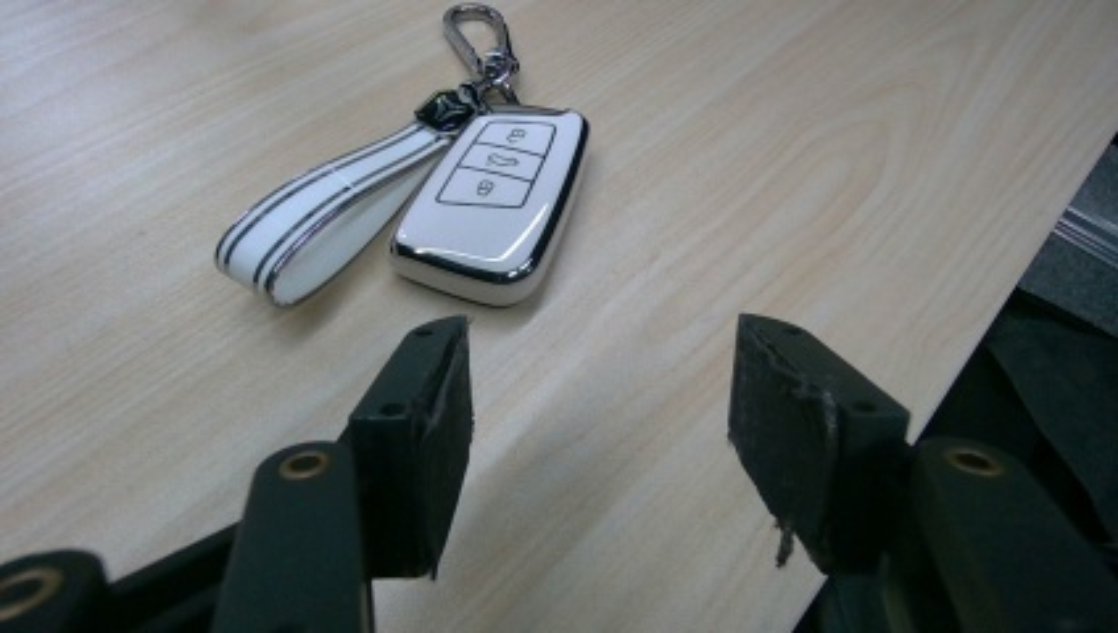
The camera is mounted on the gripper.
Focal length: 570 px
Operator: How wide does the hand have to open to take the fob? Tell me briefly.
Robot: 3.9 centimetres, roughly.
